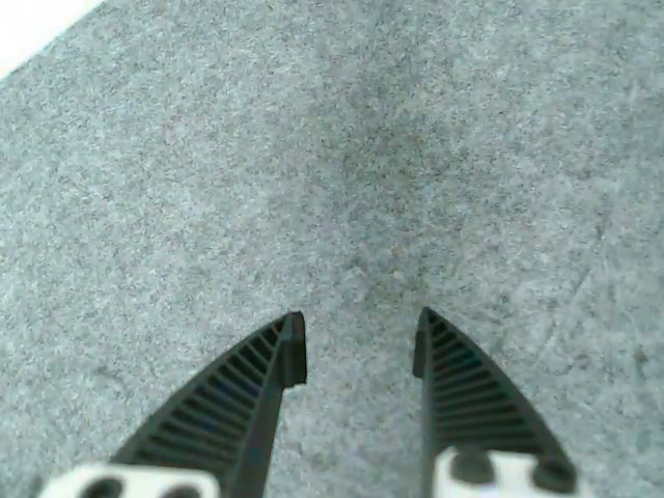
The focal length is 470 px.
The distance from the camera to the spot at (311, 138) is 10 inches.
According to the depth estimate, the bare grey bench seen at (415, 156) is 10 inches from the camera.
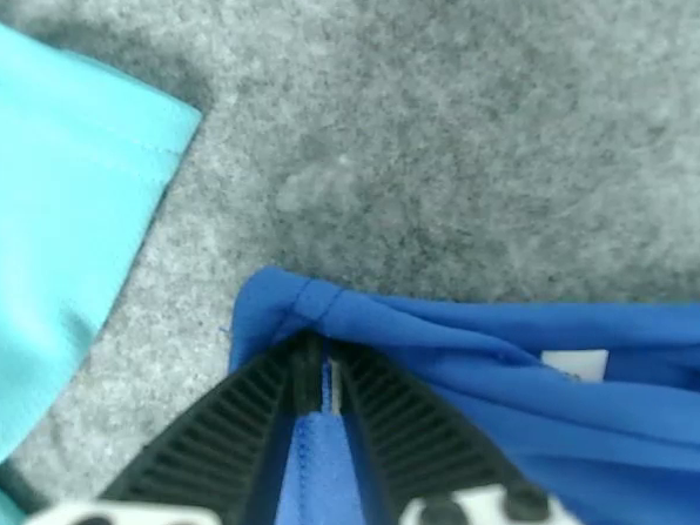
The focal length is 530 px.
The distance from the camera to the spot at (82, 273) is 4 inches.
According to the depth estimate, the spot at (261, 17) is 4 inches from the camera.
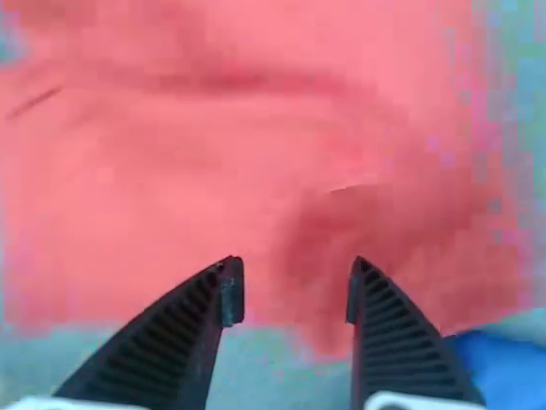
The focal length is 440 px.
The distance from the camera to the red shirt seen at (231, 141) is 6 inches.
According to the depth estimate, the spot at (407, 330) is 4 inches from the camera.
